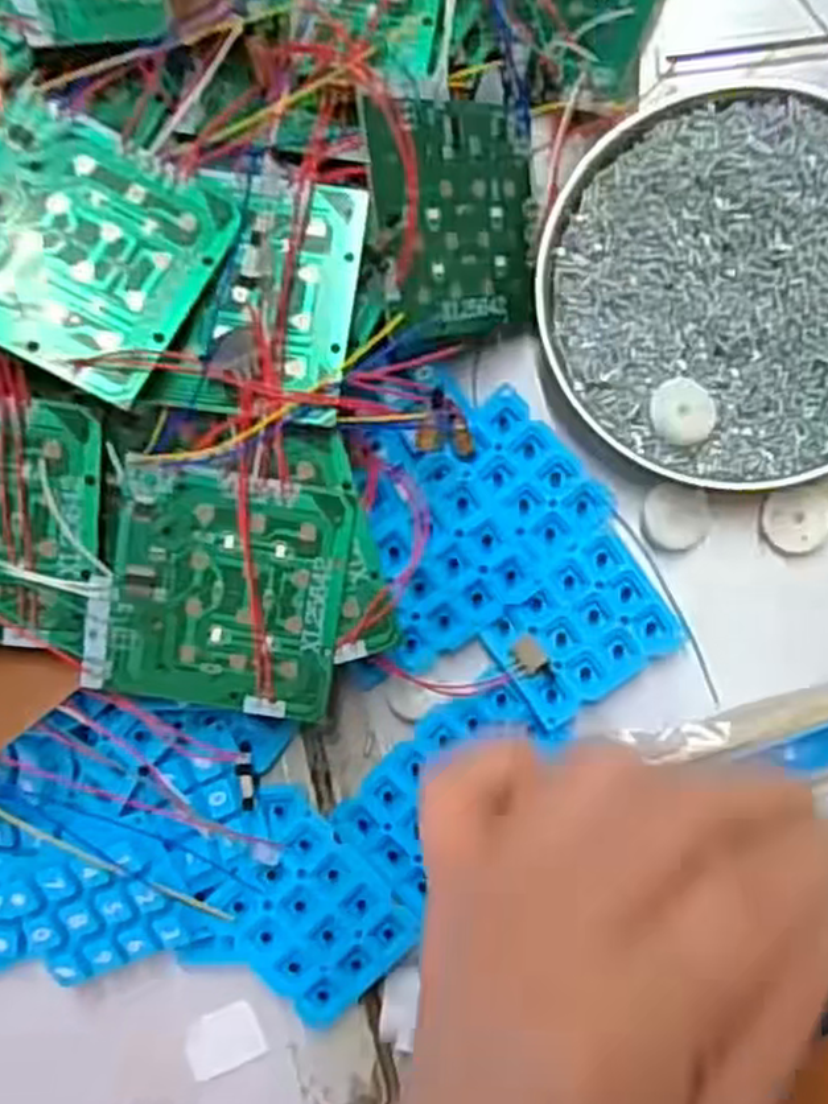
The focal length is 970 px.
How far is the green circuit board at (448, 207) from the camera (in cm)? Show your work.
Endpoints: (443, 99), (461, 344)
Actual size ~ 8.0 cm
Size in pixels = sqrt((461 - 443)**2 + (344 - 99)**2) = 246 px
Depth = focal length * actual size / size in pixels = 970 * 8.0 / 246 = 31.5 cm
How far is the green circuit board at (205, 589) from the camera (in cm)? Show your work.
Endpoints: (107, 564), (344, 605)
Actual size ~ 7.4 cm
Size in pixels = sqrt((344 - 107)**2 + (605 - 564)**2) = 241 px
Depth = focal length * actual size / size in pixels = 970 * 7.4 / 241 = 29.8 cm
